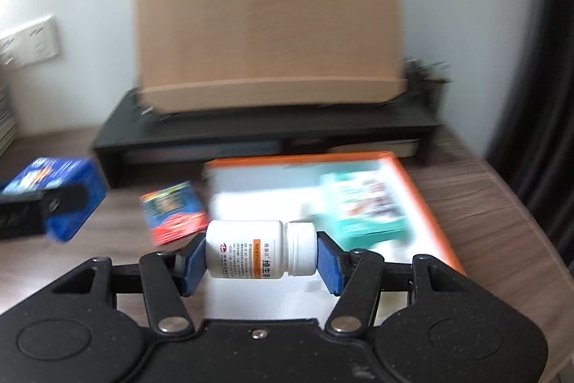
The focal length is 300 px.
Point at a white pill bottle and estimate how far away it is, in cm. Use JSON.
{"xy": [239, 249], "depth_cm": 12.4}
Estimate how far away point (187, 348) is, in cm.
5.0
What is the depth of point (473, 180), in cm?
38.3
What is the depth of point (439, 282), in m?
0.07
